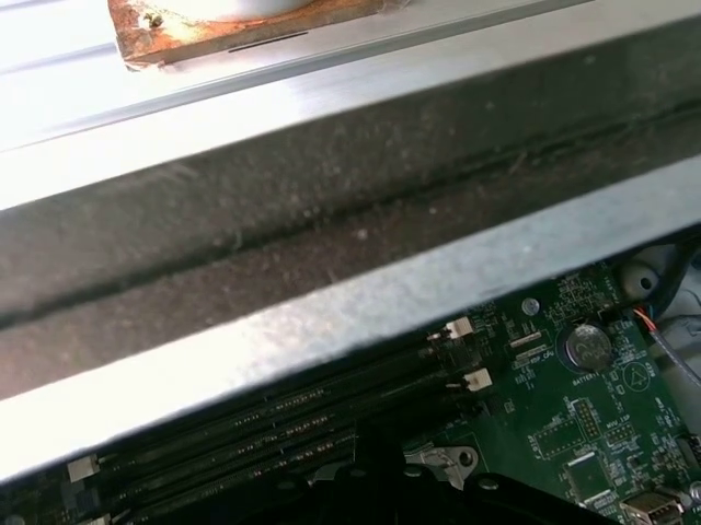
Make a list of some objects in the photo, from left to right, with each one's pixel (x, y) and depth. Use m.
silver metal bar: [64, 73], 0.219 m
silver metal bar: [84, 411], 0.030 m
rusty metal block: [147, 34], 0.218 m
silver metal bar: [284, 96], 0.226 m
green circuit board: [595, 441], 0.179 m

